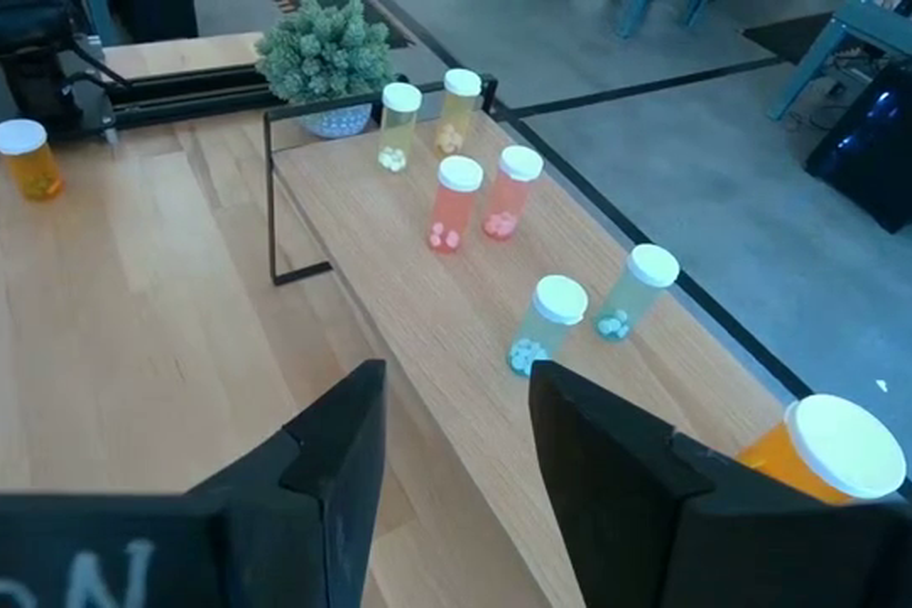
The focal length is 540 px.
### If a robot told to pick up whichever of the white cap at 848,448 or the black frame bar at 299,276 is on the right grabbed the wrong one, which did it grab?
The black frame bar.

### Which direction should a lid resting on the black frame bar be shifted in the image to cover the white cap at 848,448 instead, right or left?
Right.

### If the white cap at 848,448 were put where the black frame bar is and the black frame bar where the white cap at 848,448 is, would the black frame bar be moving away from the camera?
No.

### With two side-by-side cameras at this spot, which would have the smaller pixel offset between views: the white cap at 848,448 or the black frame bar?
The black frame bar.

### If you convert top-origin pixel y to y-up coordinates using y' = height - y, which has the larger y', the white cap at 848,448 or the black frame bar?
The black frame bar.

